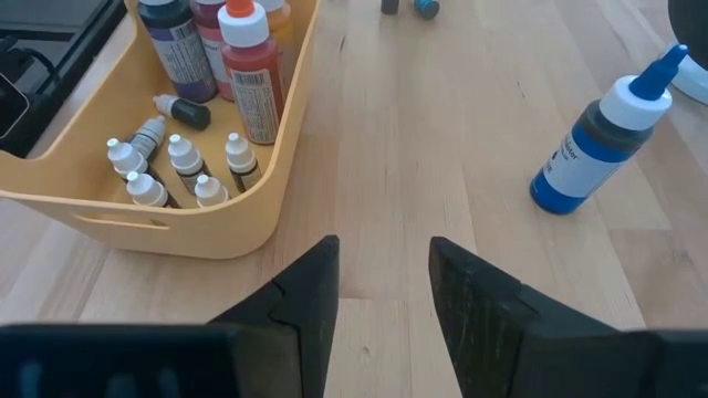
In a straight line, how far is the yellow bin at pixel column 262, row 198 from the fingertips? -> That's about 8.2 centimetres.
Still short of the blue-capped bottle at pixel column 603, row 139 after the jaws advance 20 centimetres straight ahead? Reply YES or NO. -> NO
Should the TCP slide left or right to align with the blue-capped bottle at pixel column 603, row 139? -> Right.
